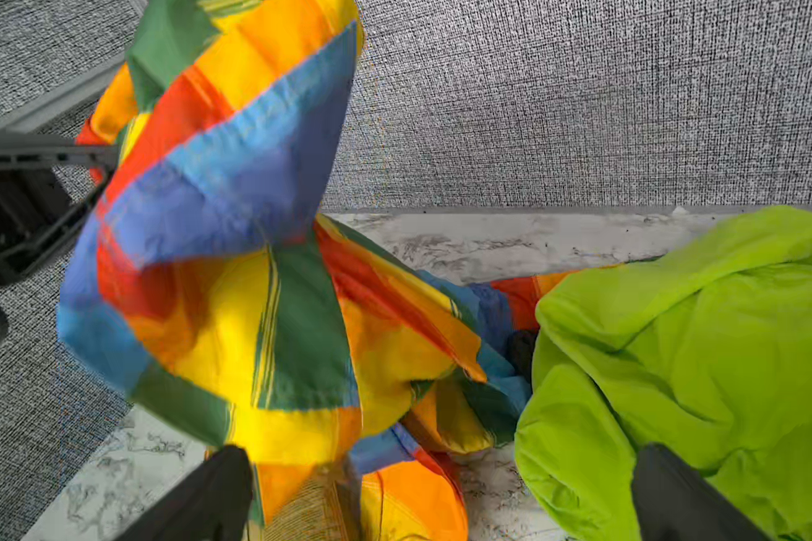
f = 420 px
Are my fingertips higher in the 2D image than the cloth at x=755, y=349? No.
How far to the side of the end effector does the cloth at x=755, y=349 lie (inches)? For the cloth at x=755, y=349: 8.3 in right.
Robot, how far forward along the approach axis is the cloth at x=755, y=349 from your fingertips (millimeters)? 151 mm in the pointing direction.
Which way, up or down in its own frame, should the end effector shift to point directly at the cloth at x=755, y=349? The gripper should go down.
